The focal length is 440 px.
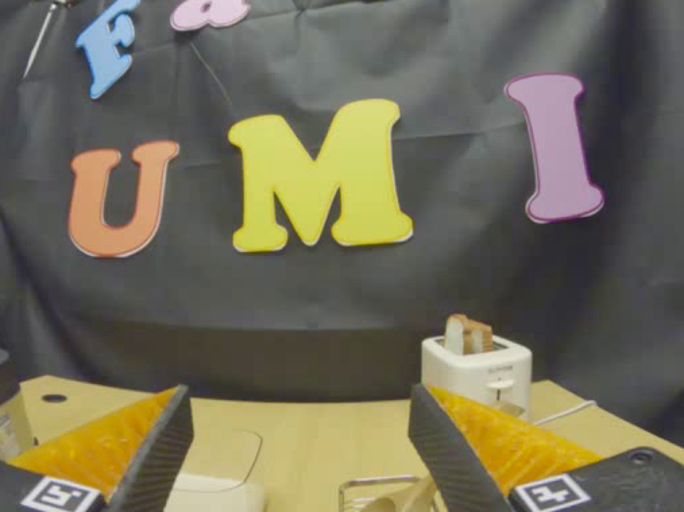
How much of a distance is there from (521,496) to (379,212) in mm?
716

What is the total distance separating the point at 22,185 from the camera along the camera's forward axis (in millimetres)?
965

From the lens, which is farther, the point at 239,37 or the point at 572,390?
the point at 239,37

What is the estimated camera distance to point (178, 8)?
3.186 ft

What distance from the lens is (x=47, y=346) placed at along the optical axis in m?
0.938

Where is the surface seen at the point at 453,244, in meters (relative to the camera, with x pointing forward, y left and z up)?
(0.739, -0.192, 0.021)

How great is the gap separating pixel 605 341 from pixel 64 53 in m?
1.666

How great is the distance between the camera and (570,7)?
71.4 centimetres

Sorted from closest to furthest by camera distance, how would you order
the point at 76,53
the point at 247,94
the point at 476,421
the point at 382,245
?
1. the point at 476,421
2. the point at 382,245
3. the point at 247,94
4. the point at 76,53

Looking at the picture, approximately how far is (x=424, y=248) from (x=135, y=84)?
848mm

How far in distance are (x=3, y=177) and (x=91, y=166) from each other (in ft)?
1.189

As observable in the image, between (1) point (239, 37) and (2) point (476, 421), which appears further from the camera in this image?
(1) point (239, 37)

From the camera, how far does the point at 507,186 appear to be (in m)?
0.715

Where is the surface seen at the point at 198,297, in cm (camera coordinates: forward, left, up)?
(84.7, 28.1, -9.4)

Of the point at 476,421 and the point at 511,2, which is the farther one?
the point at 511,2

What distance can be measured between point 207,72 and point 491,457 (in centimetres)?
105.1

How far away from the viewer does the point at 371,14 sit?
83.2 cm

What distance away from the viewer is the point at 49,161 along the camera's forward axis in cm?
97.0

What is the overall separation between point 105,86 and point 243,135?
19.88 inches

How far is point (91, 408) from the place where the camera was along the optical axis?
0.734 m

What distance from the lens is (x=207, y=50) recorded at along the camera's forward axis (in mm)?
933

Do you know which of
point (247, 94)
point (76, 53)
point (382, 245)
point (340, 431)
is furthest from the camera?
point (76, 53)

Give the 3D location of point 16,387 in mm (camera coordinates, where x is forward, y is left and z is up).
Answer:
(373, 353, -175)
